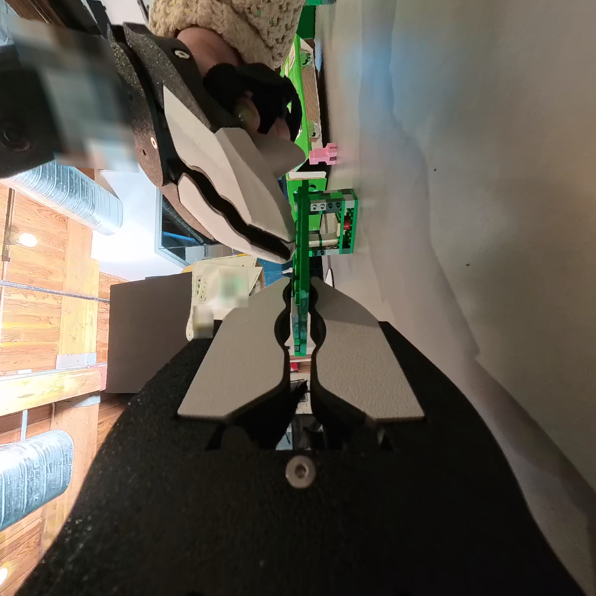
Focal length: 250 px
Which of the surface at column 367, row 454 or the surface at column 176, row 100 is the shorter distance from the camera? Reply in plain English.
Weighing the surface at column 367, row 454 against the surface at column 176, row 100 for camera distance, the nearer is the surface at column 367, row 454.
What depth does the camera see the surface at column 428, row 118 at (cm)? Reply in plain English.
Relative to the camera, the surface at column 428, row 118 sits at a depth of 11.5 cm.
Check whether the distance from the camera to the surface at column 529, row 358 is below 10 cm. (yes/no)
Yes.
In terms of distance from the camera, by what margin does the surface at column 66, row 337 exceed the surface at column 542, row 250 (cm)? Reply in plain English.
Measured from the camera, the surface at column 66, row 337 sits behind the surface at column 542, row 250 by 265.1 cm.
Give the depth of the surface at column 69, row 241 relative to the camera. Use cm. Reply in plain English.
Seen from the camera, the surface at column 69, row 241 lies at a depth of 285.8 cm.
